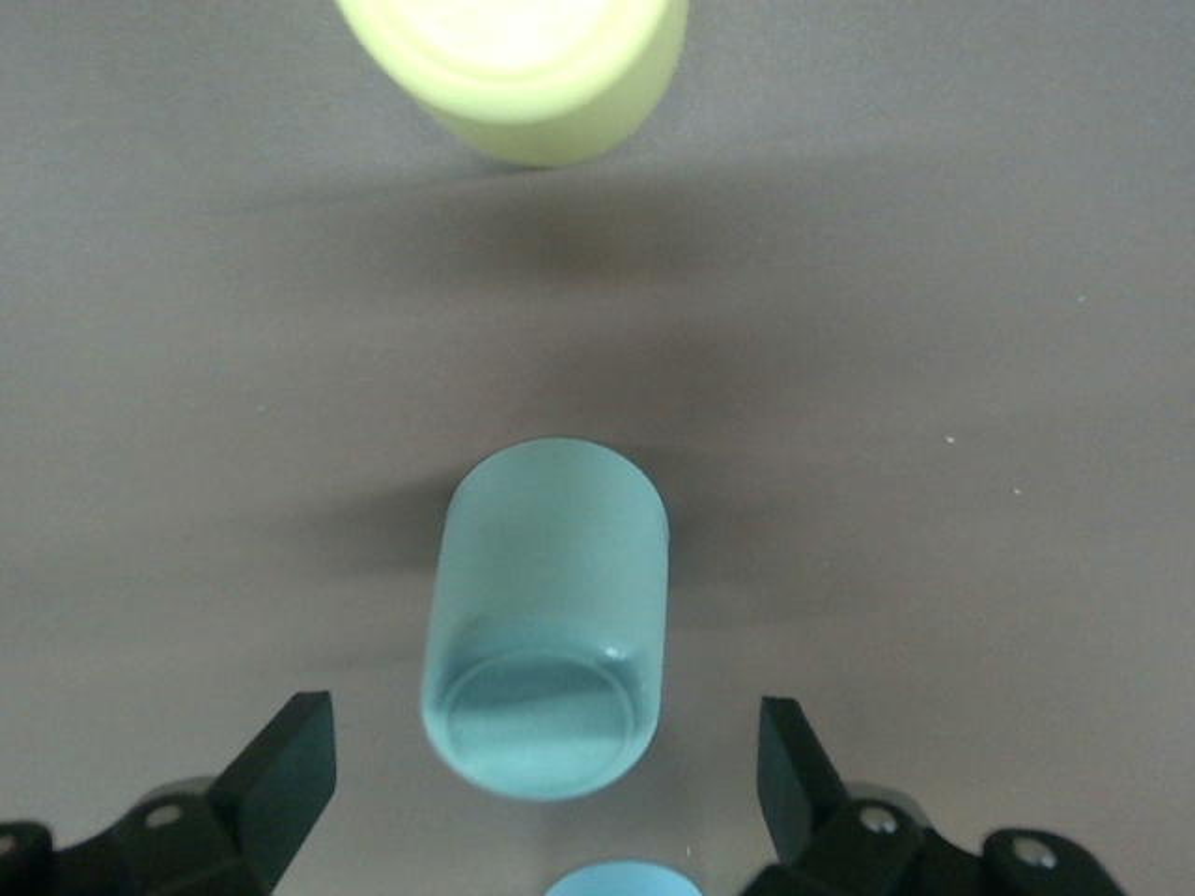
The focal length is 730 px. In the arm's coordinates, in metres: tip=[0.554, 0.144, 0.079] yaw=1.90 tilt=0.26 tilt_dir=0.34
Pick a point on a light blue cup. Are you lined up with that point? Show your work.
Light blue cup: at (546, 633)
Going straight down, the gripper lands at: (554, 713)
Offset right in the picture ≈ -0.001 m
Offset up in the picture ≈ 0.022 m
Picture right, in the arm's axes = (cos(yaw), sin(yaw)) = (cos(1.90), sin(1.90)) = (-0.323, 0.946)
Picture up, in the arm's axes = (-sin(yaw), cos(yaw)) = (-0.946, -0.323)
Move = offset right · picture right + offset up · picture up = -0.001 · (-0.323, 0.946) + 0.022 · (-0.946, -0.323) = (-0.020, -0.008) m
Target = tip + move = (0.554, 0.144) + (-0.020, -0.008) = (0.534, 0.136) m
Length of the move = √((-0.020)² + (-0.008)²) = 0.022 m
Lined up (within 0.02 m)? 0.022 ≥ 0.02, so no
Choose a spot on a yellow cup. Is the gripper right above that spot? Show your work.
Yellow cup: at (542, 83)
Going straight down, the gripper lands at: (554, 713)
Offset right in the picture ≈ 0.003 m
Offset up in the picture ≈ 0.128 m
Picture right, in the arm's axes = (cos(yaw), sin(yaw)) = (cos(1.90), sin(1.90)) = (-0.323, 0.946)
Picture up, in the arm's axes = (-sin(yaw), cos(yaw)) = (-0.946, -0.323)
Move = offset right · picture right + offset up · picture up = 0.003 · (-0.323, 0.946) + 0.128 · (-0.946, -0.323) = (-0.122, -0.039) m
Target = tip + move = (0.554, 0.144) + (-0.122, -0.039) = (0.432, 0.105) m
Length of the move = √((-0.122)² + (-0.039)²) = 0.128 m
Lined up (within 0.02 m)? 0.128 ≥ 0.02, so no
